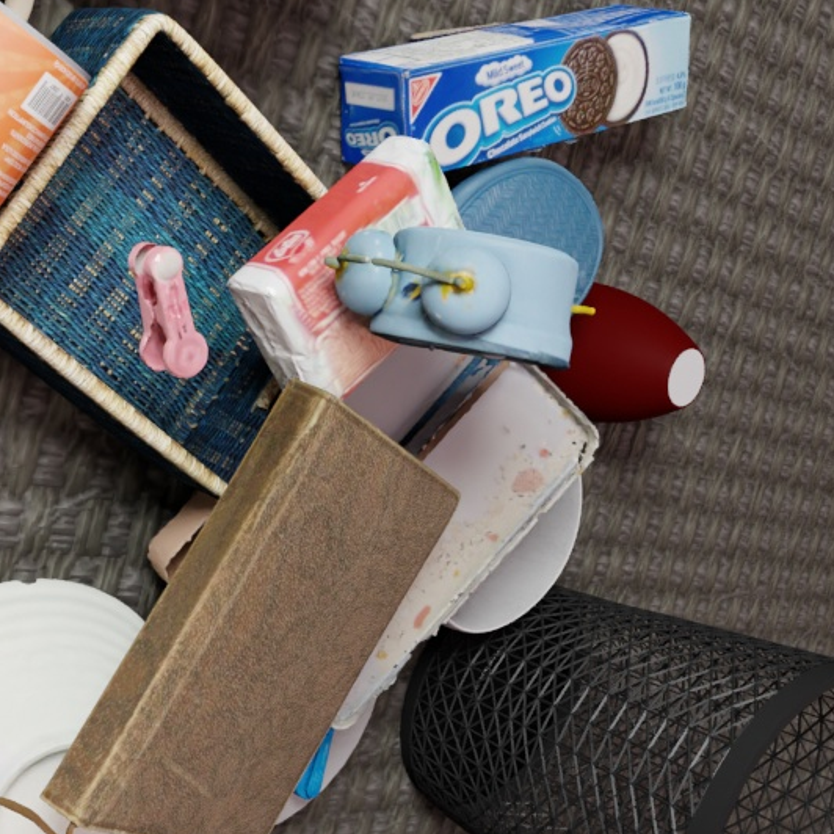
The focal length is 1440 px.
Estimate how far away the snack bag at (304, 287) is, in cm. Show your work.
Edge pixels: (263, 357), (450, 189)
Actual size: about 11.5 cm
Size in pixels = sqrt((450 - 263)^2 + (357 - 189)^2) = 251 px
Depth = focal length * actual size / size in pixels = 1440 * 11.5 / 251 = 66.0 cm
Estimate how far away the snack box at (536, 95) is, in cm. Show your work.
Edge pixels: (340, 120), (689, 60)
Actual size: about 19.4 cm
Size in pixels = sqrt((689 - 340)^2 + (120 - 60)^2) = 354 px
Depth = focal length * actual size / size in pixels = 1440 * 19.4 / 354 = 78.9 cm
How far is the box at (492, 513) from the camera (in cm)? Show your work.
Edge pixels: (597, 436), (330, 726)
Actual size: about 20.4 cm
Size in pixels = sqrt((597 - 330)^2 + (726 - 436)^2) = 394 px
Depth = focal length * actual size / size in pixels = 1440 * 20.4 / 394 = 74.6 cm
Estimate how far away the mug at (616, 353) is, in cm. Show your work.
Edge pixels: (572, 318), (698, 394)
Actual size: about 9.2 cm
Size in pixels = sqrt((698 - 572)^2 + (394 - 318)^2) = 147 px
Depth = focal length * actual size / size in pixels = 1440 * 9.2 / 147 = 90.1 cm
